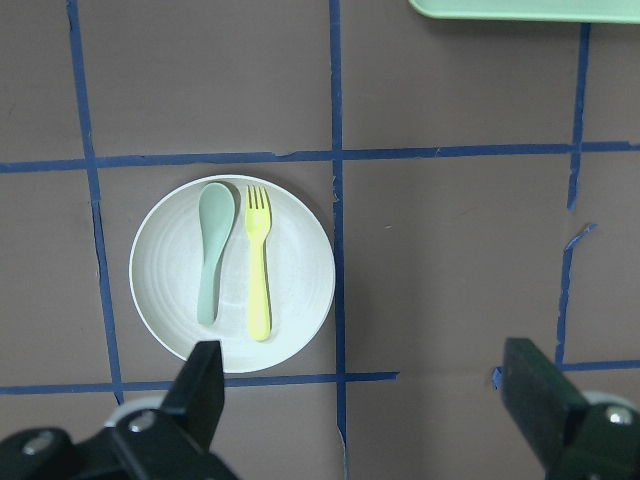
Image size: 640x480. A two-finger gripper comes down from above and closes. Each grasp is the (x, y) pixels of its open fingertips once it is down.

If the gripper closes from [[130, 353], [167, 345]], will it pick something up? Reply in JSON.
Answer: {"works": false, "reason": "finger_hits_object"}

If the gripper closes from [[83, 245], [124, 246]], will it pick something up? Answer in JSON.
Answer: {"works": false, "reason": "misses"}

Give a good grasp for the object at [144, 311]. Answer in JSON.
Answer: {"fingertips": [[132, 302], [171, 296]]}

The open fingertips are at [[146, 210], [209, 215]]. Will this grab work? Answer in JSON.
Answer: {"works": false, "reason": "finger_hits_object"}

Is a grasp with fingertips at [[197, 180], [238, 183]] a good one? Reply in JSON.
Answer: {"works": false, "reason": "off_balance"}

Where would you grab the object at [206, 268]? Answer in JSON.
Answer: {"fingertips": [[194, 254], [233, 257]]}

